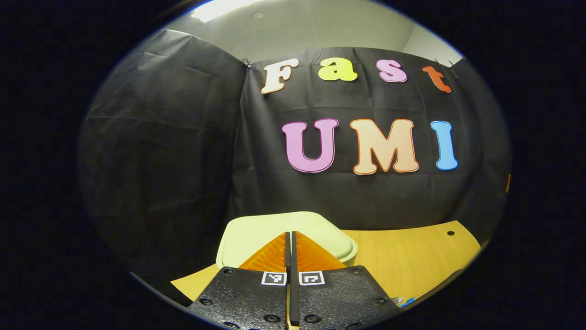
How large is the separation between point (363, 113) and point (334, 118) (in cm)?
16.2

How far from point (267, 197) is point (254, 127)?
54.0 centimetres

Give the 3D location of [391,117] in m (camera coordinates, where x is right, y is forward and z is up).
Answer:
(0.519, 0.592, 0.289)

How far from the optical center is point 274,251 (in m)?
0.106

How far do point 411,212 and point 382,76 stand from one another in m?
0.894

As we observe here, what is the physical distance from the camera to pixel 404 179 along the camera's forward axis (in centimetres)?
56.9

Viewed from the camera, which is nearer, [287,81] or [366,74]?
[366,74]

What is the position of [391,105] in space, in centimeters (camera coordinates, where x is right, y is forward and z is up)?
(53.5, 58.7, 37.6)

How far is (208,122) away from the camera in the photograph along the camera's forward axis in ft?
2.332

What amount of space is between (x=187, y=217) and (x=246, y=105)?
94.7 centimetres

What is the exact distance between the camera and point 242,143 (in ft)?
3.190

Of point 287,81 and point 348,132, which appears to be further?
point 287,81

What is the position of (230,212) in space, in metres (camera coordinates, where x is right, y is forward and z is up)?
(-0.457, 0.946, -0.385)

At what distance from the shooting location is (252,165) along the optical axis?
951mm

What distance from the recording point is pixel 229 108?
34.14 inches

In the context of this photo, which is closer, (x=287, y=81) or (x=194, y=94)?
(x=194, y=94)

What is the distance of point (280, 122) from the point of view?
0.843 m

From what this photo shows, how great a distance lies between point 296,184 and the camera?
2.617 feet

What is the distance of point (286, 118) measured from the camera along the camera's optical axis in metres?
0.826

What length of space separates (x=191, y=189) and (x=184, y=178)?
0.271 feet

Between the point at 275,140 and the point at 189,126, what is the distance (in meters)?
0.509
